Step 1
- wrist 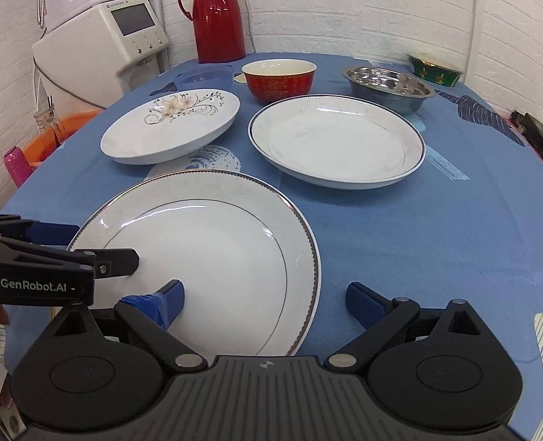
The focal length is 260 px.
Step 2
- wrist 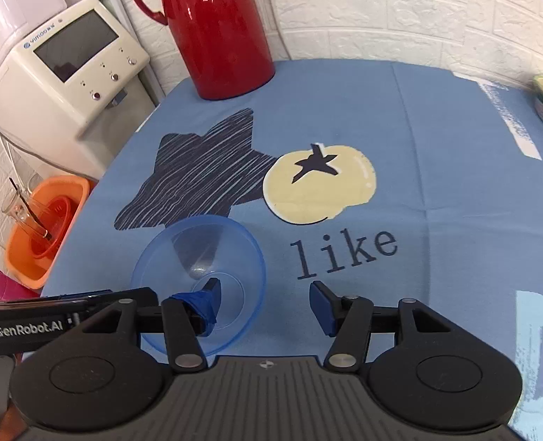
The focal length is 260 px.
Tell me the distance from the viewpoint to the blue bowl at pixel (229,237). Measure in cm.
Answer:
Roughly 18.7 centimetres from the viewpoint.
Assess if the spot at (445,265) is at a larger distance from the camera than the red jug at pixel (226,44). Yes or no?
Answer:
No
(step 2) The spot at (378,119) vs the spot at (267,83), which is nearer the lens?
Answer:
The spot at (378,119).
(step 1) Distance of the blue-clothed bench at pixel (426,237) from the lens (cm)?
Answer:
I'd estimate 17.9 centimetres.
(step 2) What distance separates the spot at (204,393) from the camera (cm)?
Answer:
Depth: 4.3 centimetres.
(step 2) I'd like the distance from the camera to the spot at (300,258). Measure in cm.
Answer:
Around 20.0 centimetres.
